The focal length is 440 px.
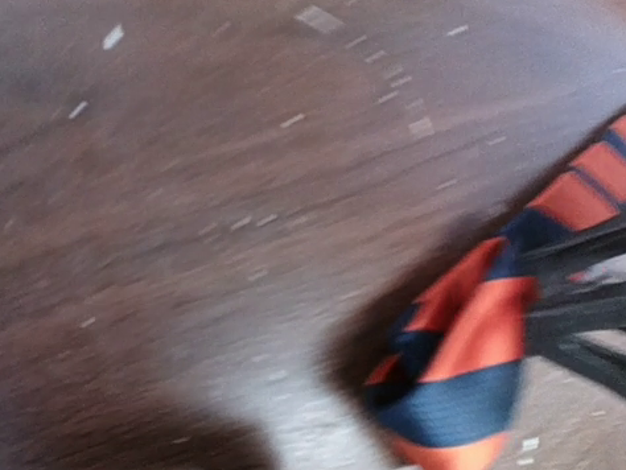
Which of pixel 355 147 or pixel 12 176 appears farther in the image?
pixel 355 147

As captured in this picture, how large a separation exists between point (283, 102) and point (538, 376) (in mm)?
134

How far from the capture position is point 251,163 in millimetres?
109

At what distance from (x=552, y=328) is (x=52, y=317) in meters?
0.128

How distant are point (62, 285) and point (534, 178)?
16.4 centimetres

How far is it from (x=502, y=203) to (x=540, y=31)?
4.14 inches

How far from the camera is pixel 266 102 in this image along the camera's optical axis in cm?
11.3

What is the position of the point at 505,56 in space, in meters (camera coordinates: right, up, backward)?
(0.080, 0.076, -0.164)

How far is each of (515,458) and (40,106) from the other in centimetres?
18.7

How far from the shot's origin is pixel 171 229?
0.321ft

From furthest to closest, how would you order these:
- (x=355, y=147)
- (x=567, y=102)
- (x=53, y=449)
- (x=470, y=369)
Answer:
(x=567, y=102), (x=355, y=147), (x=470, y=369), (x=53, y=449)

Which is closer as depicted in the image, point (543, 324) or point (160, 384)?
point (160, 384)

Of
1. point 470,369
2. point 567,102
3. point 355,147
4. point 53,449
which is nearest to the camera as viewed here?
point 53,449

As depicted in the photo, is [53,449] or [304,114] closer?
[53,449]

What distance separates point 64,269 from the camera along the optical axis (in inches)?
3.38

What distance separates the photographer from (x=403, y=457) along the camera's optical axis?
0.386 feet

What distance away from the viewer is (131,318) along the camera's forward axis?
0.091m

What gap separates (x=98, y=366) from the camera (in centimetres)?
8.6

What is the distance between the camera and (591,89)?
0.199 metres

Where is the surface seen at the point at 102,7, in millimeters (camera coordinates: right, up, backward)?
(-54, 60, -96)

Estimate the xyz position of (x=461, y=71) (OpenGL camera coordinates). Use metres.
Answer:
(0.054, 0.060, -0.149)

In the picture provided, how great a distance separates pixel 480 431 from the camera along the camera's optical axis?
0.099 m
